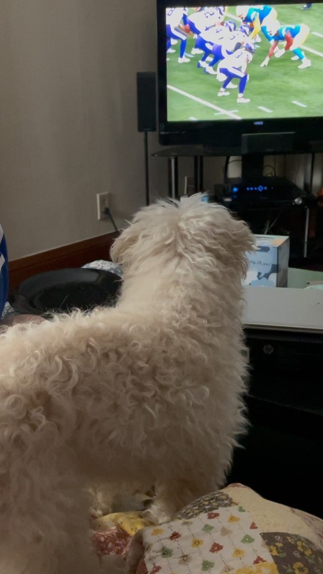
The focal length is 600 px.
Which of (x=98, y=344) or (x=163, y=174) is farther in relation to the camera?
(x=163, y=174)

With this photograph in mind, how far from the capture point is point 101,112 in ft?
10.1

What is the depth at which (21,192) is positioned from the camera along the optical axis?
2763mm

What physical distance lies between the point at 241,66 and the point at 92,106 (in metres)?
0.76

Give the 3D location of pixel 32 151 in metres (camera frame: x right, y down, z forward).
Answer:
(-0.59, -0.62, 2.78)

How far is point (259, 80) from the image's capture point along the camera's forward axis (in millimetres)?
3034

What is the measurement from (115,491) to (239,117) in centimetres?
237

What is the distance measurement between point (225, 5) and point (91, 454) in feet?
8.46

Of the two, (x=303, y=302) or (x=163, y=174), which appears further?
(x=163, y=174)

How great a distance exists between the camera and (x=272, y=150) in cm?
311

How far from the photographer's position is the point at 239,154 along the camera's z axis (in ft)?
10.1

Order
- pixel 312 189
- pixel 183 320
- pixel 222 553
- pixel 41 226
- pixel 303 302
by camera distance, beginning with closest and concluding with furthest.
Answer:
pixel 222 553, pixel 183 320, pixel 303 302, pixel 41 226, pixel 312 189

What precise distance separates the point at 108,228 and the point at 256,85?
104cm

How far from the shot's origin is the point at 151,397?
0.95 m

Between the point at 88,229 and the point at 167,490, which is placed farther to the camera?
the point at 88,229

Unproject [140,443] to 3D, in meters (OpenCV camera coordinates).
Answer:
(-0.03, 0.25, 0.96)

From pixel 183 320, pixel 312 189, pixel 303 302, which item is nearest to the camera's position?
pixel 183 320

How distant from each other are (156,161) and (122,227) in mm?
503

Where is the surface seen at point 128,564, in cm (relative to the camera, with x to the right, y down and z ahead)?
(-5, 40, 85)

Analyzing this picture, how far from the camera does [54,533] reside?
0.83 m

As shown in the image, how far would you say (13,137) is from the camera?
8.78 ft

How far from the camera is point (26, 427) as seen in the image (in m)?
0.79

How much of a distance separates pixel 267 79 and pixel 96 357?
250cm
